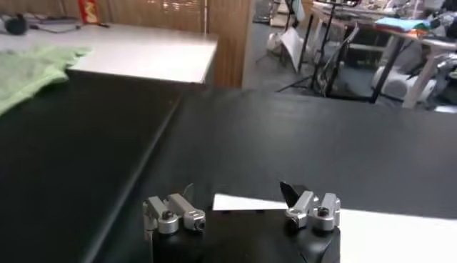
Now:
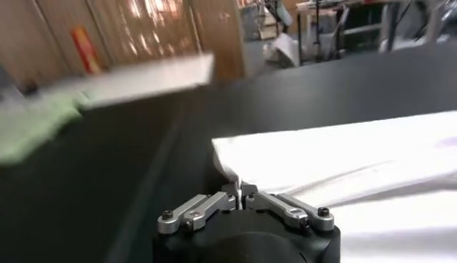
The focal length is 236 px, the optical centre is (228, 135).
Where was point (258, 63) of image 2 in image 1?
[259, 50]
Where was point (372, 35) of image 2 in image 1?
[373, 56]
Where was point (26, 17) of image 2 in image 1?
out of view
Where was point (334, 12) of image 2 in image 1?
[345, 27]
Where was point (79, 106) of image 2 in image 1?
[68, 66]
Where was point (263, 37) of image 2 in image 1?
[271, 24]
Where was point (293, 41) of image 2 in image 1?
[299, 39]
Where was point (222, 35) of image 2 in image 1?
[231, 25]
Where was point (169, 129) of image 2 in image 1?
[156, 130]
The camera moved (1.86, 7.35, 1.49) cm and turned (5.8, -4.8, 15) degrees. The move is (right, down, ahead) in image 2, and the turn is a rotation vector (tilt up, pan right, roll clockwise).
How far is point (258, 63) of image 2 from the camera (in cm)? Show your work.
Same point in image 1: (259, 50)
Lens distortion: small
Without the rotation = (259, 50) rotated by (-5.8, 4.8, -15) degrees = (258, 68)
Disparity in y = 68 - 63 = 5 px, too small to triangulate
Depth by eye: about 388.7 cm
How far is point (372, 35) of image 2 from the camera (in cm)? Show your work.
Same point in image 1: (373, 56)
Lens distortion: small
Without the rotation = (373, 56) rotated by (-5.8, 4.8, -15) degrees = (372, 41)
Disparity in y = 41 - 35 = 6 px, too small to triangulate
Depth by eye: about 344.2 cm
